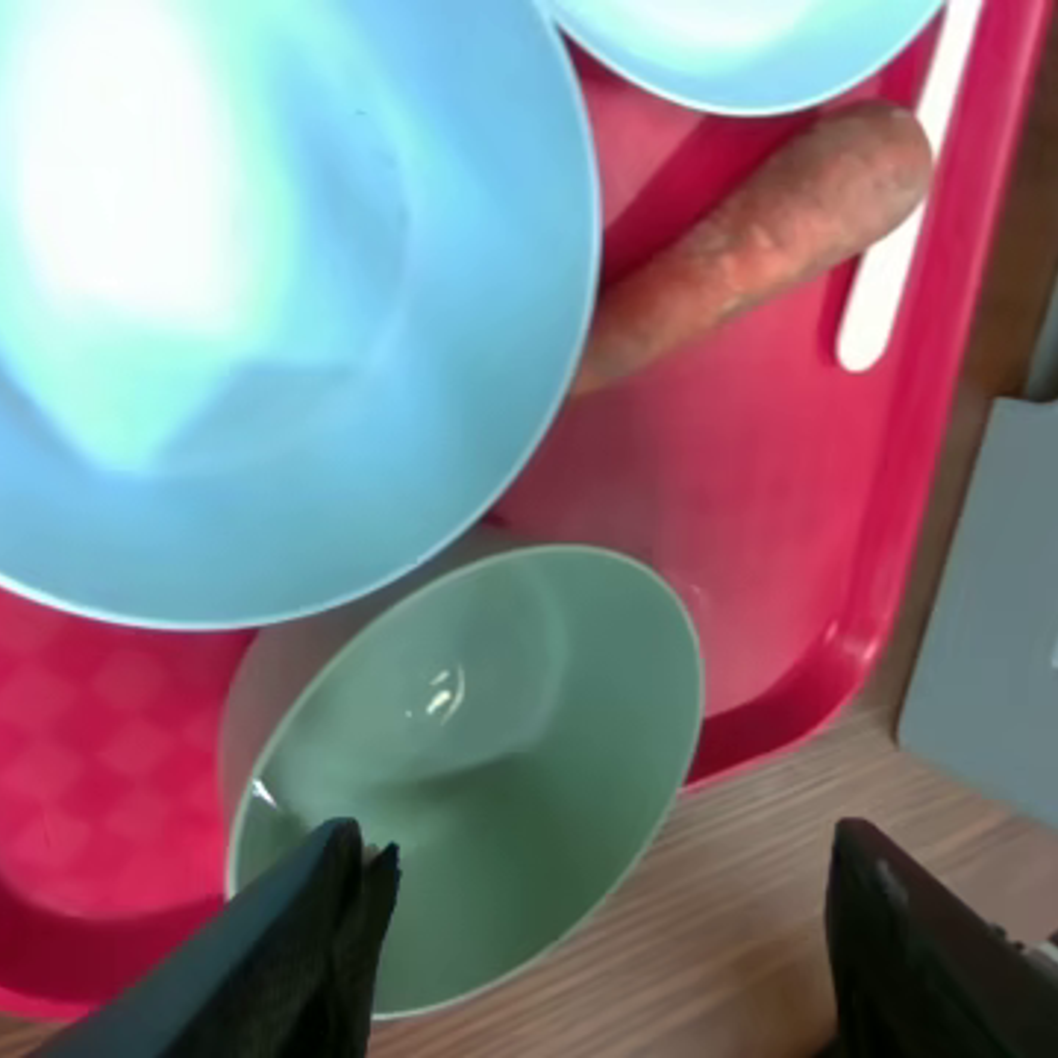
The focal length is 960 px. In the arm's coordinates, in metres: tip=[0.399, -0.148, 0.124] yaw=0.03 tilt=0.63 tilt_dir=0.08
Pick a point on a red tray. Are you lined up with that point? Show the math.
Red tray: pixel (739, 468)
Spot straight below the gripper: (248, 506)
Offset right in the picture ≈ 0.151 m
Offset up in the picture ≈ -0.033 m, ignoring height (the point only appears above the landing spot because of the viewpoint)
Picture right, in the arm's axes = (cos(yaw), sin(yaw)) = (cos(0.03), sin(0.03)) = (1.000, 0.030)
Picture up, in the arm's axes = (-sin(yaw), cos(yaw)) = (-0.030, 1.000)
Move = offset right · picture right + offset up · picture up = 0.151 · (1.000, 0.030) + (-0.033) · (-0.030, 1.000) = (0.152, -0.028) m
Target = tip + move = (0.399, -0.148) + (0.152, -0.028) = (0.551, -0.176) m
Length of the move = √(0.152² + (-0.028)²) = 0.155 m
Lined up (within 0.02 m)? 0.155 ≥ 0.02, so no
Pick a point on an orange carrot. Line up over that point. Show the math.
Orange carrot: pixel (844, 180)
Spot straight below the gripper: (248, 506)
Offset right in the picture ≈ 0.147 m
Offset up in the picture ≈ 0.053 m
Picture right, in the arm's axes = (cos(yaw), sin(yaw)) = (cos(0.03), sin(0.03)) = (1.000, 0.030)
Picture up, in the arm's axes = (-sin(yaw), cos(yaw)) = (-0.030, 1.000)
Move = offset right · picture right + offset up · picture up = 0.147 · (1.000, 0.030) + 0.053 · (-0.030, 1.000) = (0.145, 0.057) m
Target = tip + move = (0.399, -0.148) + (0.145, 0.057) = (0.544, -0.091) m
Length of the move = √(0.145² + 0.057²) = 0.156 m
Lined up to begin with (within 0.02 m)? 0.156 ≥ 0.02, so no
